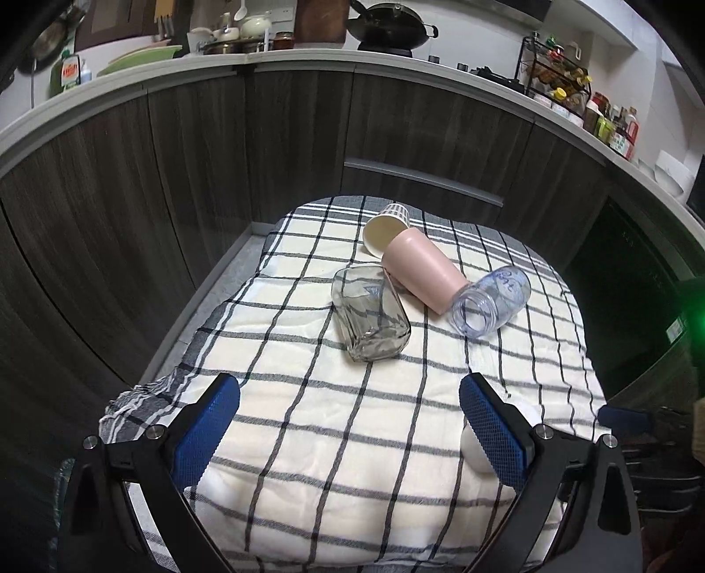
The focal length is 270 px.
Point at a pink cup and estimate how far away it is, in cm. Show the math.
Pixel: (412, 259)
Edges: (391, 240), (455, 295)
Size in pixels = sqrt((455 - 391)^2 + (295 - 240)^2) = 84 px
Physical size: about 10.7 cm
Depth = focal length * physical size / size in pixels = 270 * 10.7 / 84 = 34.4 cm
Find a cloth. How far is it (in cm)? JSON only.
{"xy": [336, 462], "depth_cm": 21.5}
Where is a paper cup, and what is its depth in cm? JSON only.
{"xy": [390, 221], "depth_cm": 37.8}
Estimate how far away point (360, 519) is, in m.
0.178
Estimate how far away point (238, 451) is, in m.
0.207
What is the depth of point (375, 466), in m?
0.215
